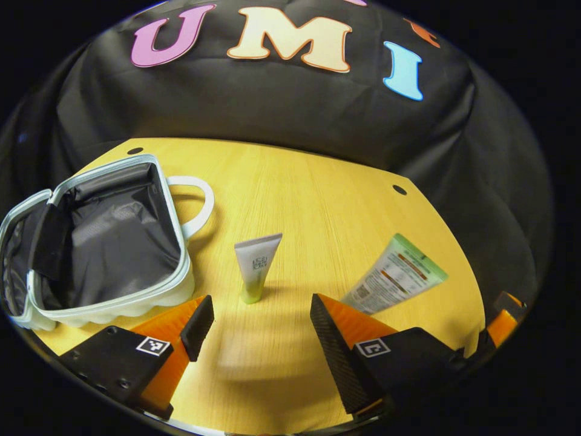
**I need to know which of the point at (157,291) and the suitcase at (102,247) is farther from the camera.**
The suitcase at (102,247).

**Let me know the depth of the small tube at (256,266). Measure in centimeters.**
15.3cm.

**Is the wooden table at (314,200) more than 21cm from where the picture was taken? (yes/no)**
Yes.

**Guess how far the point at (273,281) is from the lens. Measure in centimeters.**
24.4cm.

